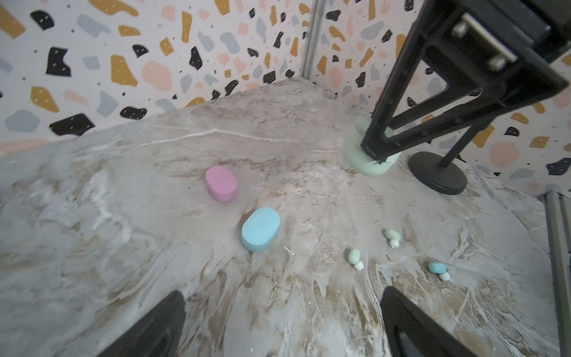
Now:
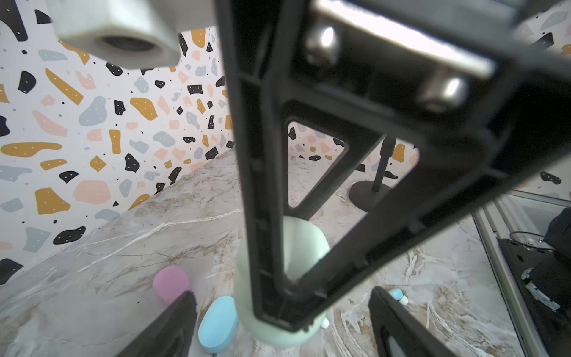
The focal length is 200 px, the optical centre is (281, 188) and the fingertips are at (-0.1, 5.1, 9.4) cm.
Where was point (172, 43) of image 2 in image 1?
out of view
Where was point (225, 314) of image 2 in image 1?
[268, 221]
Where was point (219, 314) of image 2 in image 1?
[262, 220]
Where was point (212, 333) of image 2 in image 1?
[255, 233]
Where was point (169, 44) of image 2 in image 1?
out of view
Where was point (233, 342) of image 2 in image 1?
[269, 249]
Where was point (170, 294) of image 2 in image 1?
[219, 189]
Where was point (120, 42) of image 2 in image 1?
out of view
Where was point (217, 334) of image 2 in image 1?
[259, 236]
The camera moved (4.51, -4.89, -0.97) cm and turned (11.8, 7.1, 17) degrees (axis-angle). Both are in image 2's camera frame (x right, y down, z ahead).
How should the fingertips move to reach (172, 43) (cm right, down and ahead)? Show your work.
Match in image 1: out of view, so can't triangulate
Depth ≈ 8.0 cm
Right of the camera ≈ -4.4 cm
Down from the camera ≈ -5.5 cm
Offset = (right, down, depth) - fingertips = (-4.4, -5.5, 8.0) - (-0.1, 5.1, 9.4) = (-4.3, -10.6, -1.4) cm
Between the fingers? no
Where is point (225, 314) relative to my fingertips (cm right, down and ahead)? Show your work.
Match in image 1: (268, 221)
Lens distortion: small, but non-square pixels can throw off triangulation
Depth ≈ 26.3 cm
Right of the camera ≈ -7.4 cm
Down from the camera ≈ 15.5 cm
Offset = (right, down, depth) - fingertips = (-7.4, 15.5, 26.3) - (-0.1, 5.1, 9.4) = (-7.3, 10.4, 16.9) cm
Between the fingers? no
